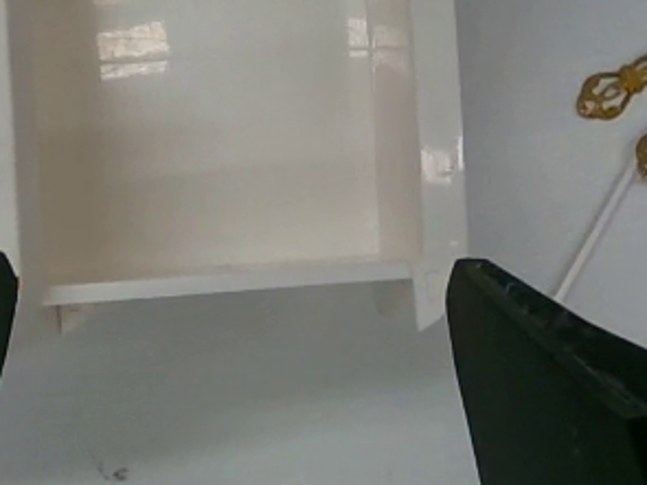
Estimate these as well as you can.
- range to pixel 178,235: 31cm
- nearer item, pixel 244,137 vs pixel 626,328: pixel 244,137
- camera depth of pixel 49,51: 30cm
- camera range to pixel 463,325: 14cm
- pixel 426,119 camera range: 25cm
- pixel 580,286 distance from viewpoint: 48cm
